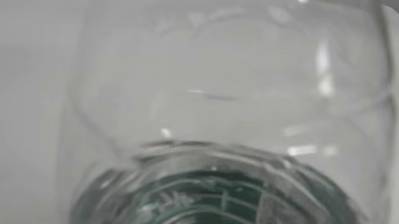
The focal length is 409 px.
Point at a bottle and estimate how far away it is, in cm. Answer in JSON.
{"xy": [225, 140], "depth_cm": 28.5}
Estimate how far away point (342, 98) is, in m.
0.36
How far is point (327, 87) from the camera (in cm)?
37.6
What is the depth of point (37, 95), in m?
0.32
